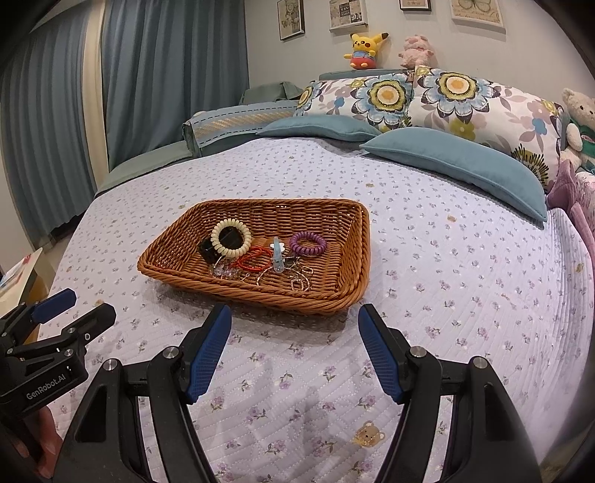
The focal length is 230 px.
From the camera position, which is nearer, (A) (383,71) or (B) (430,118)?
(B) (430,118)

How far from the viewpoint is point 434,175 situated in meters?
0.55

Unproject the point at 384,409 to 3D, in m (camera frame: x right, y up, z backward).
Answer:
(0.072, -0.132, -0.142)

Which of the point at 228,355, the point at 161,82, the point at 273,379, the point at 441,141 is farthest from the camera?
the point at 161,82

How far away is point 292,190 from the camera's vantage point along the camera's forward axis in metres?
0.54

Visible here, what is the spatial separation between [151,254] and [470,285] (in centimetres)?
43.8

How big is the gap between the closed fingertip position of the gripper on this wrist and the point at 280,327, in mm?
114

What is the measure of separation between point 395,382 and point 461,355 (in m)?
0.18

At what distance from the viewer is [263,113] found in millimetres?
1147

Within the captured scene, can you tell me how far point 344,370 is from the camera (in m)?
0.18

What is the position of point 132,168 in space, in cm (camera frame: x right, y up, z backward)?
(-109.9, 53.1, -117.2)

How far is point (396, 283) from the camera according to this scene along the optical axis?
26.3 centimetres

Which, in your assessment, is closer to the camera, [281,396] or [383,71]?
[281,396]

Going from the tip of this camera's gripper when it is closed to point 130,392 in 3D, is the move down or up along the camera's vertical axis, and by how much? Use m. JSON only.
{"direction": "down", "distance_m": 0.017}

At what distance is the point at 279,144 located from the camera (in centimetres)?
92.4

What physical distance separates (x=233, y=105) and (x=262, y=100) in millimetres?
577

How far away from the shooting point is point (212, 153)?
1.07 m

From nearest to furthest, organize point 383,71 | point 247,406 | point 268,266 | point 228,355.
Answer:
point 247,406 → point 228,355 → point 268,266 → point 383,71

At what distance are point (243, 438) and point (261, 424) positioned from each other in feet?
0.07

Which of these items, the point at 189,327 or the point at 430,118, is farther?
the point at 430,118

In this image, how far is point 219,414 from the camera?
0.493ft

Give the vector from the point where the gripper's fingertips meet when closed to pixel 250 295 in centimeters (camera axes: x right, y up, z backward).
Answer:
(-4.2, -0.5, -6.6)

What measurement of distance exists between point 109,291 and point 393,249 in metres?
0.45

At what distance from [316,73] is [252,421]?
1.83 metres

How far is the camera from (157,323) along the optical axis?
23.2cm

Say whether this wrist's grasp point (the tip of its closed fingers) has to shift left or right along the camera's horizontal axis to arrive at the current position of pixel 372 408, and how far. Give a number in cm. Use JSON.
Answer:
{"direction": "right", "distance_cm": 6.1}

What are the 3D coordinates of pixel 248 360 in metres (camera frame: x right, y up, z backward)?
(-0.047, -0.110, -0.200)
